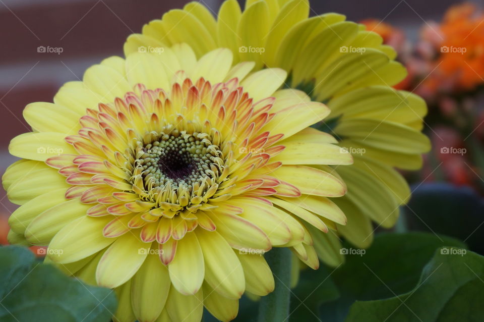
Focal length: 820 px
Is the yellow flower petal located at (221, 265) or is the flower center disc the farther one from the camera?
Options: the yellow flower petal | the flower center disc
the flower center disc
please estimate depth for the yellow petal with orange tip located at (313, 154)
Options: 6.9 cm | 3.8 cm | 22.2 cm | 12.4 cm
22.2 cm
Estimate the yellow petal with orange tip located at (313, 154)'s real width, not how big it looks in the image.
0.6 cm
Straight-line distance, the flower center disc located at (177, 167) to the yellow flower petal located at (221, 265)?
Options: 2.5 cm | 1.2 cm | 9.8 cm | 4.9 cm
4.9 cm
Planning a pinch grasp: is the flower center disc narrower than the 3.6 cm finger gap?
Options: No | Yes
Yes
